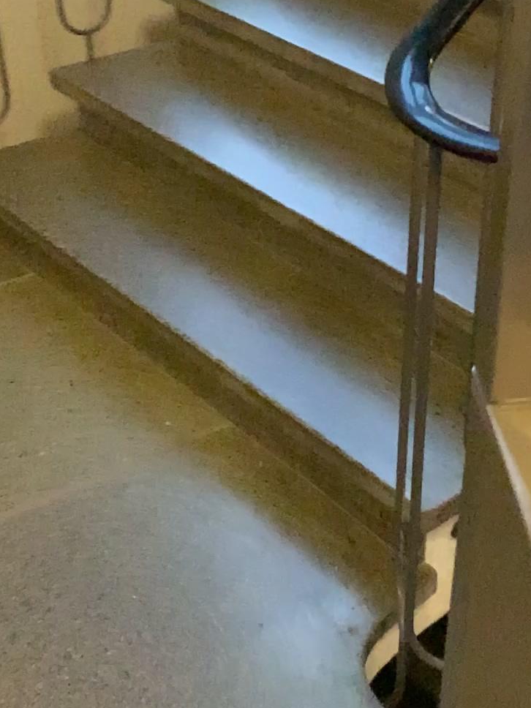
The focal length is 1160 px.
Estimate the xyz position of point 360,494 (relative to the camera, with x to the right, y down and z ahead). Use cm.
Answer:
(17, 25, 207)

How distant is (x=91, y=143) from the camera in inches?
114

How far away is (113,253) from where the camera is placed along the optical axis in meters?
2.62

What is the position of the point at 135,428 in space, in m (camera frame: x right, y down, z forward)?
(-0.25, 0.14, 2.24)

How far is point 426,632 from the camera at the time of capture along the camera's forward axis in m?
1.78

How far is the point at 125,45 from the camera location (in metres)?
3.34

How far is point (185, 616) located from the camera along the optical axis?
6.11 feet

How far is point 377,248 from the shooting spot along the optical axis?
7.15ft

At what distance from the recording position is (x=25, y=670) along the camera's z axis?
69.9 inches

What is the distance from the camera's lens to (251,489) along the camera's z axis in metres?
2.10

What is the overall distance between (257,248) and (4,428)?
2.16ft

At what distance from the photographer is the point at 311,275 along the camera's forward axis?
7.89ft

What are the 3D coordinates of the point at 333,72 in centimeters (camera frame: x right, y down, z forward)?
(15, -64, 261)
